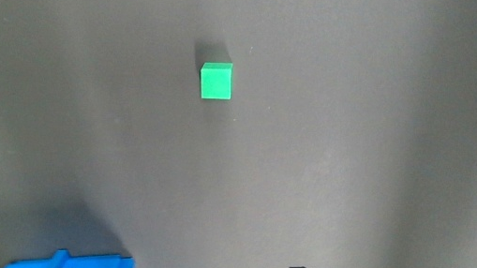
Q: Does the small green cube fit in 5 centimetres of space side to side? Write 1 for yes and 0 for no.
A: 1
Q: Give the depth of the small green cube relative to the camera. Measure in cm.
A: 43.5
